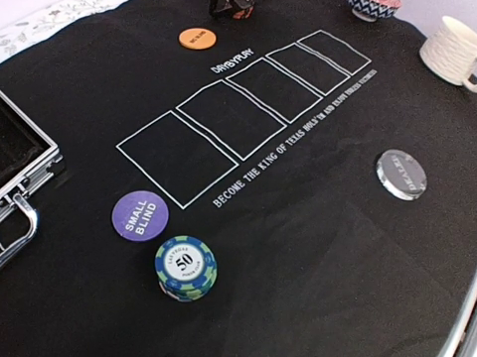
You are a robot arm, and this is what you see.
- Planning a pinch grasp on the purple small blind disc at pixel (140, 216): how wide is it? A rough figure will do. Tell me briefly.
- About 47 millimetres.
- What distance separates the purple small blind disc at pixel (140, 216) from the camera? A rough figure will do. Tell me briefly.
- Depth: 274 millimetres.
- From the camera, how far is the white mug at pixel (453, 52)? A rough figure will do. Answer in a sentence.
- It's about 402 millimetres away.
